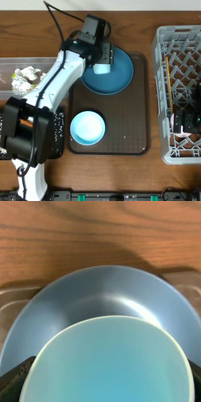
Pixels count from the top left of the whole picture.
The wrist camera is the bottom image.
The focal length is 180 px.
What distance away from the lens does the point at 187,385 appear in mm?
70

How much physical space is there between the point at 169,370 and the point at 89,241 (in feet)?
0.610

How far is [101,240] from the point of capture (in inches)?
9.08

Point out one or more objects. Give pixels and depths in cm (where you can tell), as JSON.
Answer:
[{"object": "plate", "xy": [93, 291], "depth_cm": 19.7}, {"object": "cup", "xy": [112, 360]}]

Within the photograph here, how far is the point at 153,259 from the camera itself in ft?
0.781

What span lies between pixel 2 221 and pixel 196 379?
246 mm

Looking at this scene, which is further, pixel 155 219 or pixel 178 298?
pixel 155 219

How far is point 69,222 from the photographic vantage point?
22.7 centimetres

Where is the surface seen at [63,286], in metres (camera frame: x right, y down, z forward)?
(-0.035, -0.014, 0.174)

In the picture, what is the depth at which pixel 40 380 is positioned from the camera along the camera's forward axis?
84mm

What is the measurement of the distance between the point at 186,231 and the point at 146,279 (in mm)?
124

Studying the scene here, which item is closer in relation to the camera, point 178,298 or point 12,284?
point 178,298

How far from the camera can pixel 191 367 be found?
78 mm

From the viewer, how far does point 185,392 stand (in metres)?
0.070

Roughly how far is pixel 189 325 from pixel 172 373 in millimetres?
124

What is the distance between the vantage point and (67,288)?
17.8 cm

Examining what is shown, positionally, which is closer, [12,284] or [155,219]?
[12,284]

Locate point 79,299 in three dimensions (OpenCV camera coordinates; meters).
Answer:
(-0.023, -0.001, 0.197)
